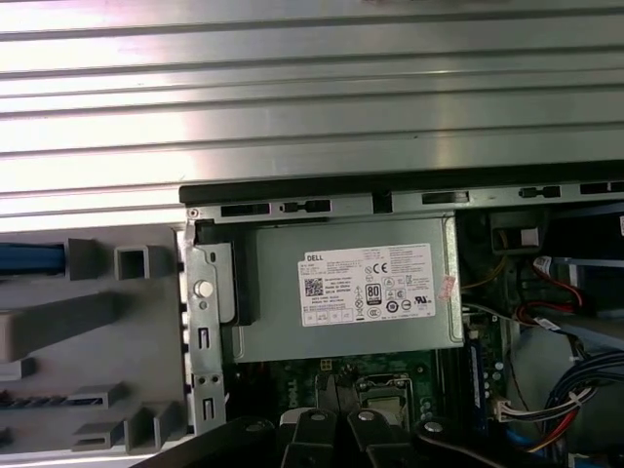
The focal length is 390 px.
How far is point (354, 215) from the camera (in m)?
0.216
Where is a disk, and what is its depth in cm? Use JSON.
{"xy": [29, 255], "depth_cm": 29.4}
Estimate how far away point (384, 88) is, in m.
0.387
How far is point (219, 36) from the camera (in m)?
0.385
